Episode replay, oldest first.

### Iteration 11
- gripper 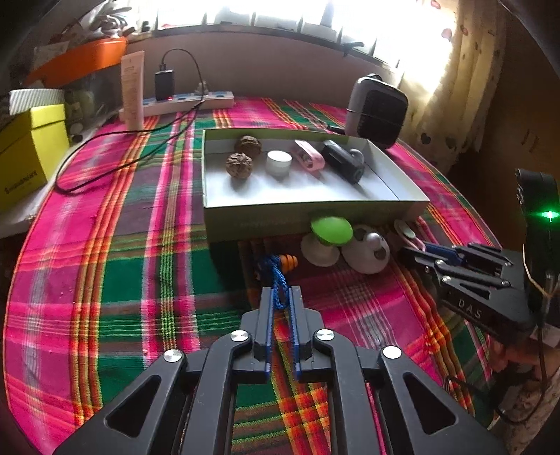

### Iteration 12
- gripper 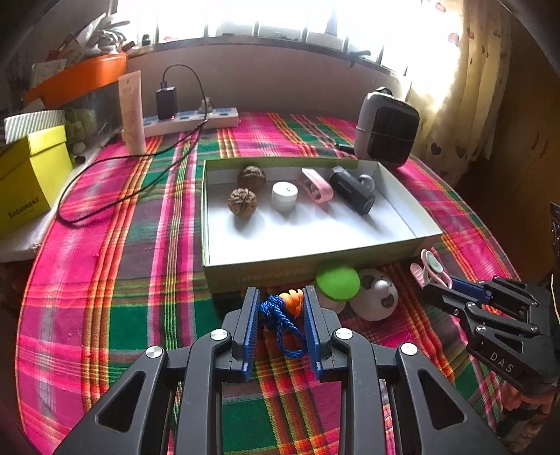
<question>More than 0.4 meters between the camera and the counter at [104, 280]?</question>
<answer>nope</answer>
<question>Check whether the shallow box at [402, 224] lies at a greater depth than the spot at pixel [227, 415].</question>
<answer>yep</answer>
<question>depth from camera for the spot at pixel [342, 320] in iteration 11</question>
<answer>0.140 meters or so.</answer>
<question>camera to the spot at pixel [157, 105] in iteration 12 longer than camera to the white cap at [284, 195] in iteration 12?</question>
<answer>yep</answer>
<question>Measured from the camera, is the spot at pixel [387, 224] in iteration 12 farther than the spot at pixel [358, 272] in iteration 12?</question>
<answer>yep</answer>
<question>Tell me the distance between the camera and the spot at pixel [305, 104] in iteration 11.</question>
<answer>It's 0.510 meters away.</answer>
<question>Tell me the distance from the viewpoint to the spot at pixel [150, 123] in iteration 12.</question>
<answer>About 0.340 meters from the camera.</answer>
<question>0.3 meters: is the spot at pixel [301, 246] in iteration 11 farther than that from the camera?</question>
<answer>nope</answer>
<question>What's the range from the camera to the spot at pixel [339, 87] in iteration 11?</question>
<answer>0.576 meters, roughly.</answer>
